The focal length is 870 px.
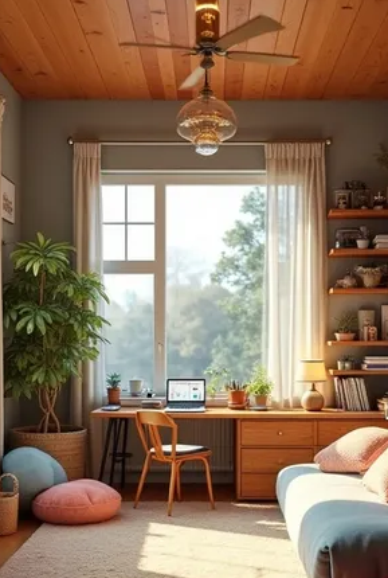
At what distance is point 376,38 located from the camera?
5402mm

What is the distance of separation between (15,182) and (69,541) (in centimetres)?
287

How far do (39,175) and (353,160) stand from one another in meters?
2.48

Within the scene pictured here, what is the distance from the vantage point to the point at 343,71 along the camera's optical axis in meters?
6.13

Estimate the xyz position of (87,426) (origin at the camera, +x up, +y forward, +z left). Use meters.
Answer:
(-1.05, 6.68, 0.81)

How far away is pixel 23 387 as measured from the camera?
19.9 ft

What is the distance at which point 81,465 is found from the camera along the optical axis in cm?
625

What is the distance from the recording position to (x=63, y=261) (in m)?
6.31

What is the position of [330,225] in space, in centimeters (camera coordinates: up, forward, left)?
(50, 686, -108)

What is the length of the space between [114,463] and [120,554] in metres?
1.89

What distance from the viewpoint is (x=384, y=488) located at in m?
4.29

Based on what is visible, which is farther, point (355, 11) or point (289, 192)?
point (289, 192)

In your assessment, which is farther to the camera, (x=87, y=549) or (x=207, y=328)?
(x=207, y=328)

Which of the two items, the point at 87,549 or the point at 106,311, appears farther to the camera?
the point at 106,311

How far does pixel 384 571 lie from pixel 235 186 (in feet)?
13.4

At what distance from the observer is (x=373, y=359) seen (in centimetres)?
649

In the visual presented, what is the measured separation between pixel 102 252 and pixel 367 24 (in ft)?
9.07

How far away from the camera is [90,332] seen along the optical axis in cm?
625

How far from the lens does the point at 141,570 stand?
444cm

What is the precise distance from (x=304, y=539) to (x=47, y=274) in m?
3.10

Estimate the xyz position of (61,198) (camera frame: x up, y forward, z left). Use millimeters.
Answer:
(716, 6903, 1050)
